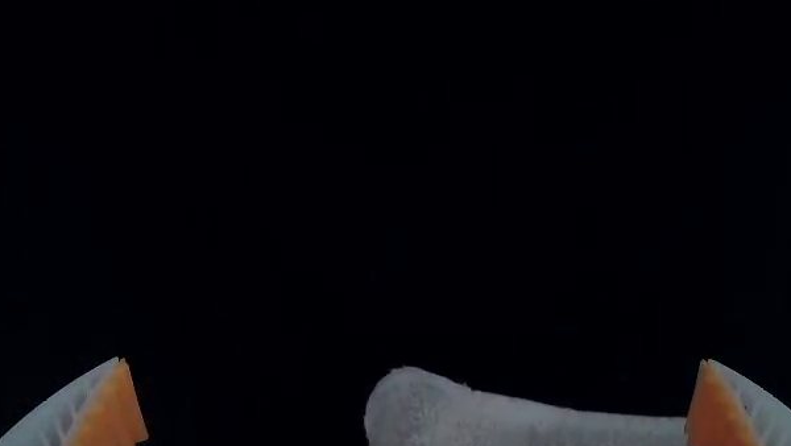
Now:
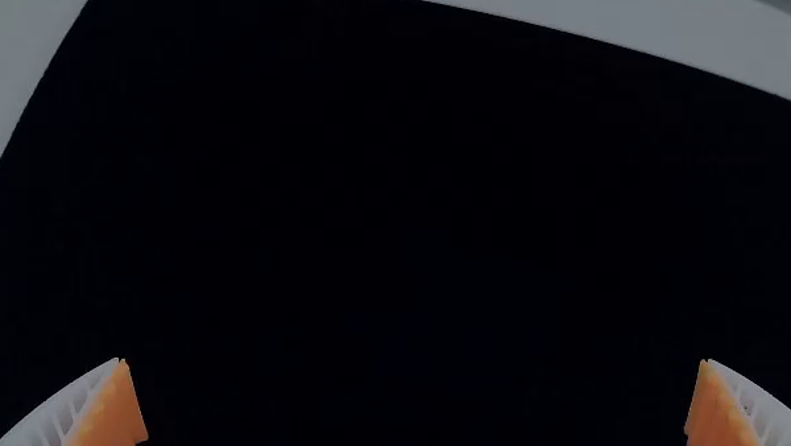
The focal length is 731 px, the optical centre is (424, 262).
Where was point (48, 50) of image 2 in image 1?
out of view
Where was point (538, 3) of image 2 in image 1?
out of view
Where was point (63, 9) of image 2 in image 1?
out of view
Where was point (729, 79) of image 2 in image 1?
out of view
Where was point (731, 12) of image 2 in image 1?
out of view
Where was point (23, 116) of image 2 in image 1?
out of view
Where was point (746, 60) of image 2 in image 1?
out of view
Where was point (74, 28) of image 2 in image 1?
out of view
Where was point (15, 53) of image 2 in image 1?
out of view
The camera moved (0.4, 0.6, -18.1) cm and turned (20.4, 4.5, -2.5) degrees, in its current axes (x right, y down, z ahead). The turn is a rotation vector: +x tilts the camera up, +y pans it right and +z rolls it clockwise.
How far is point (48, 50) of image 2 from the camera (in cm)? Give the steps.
Match in image 1: out of view, so can't triangulate
Depth by eye ≈ 57.6 cm
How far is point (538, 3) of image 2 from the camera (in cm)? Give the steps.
Match in image 1: out of view, so can't triangulate
Depth by eye ≈ 77.8 cm
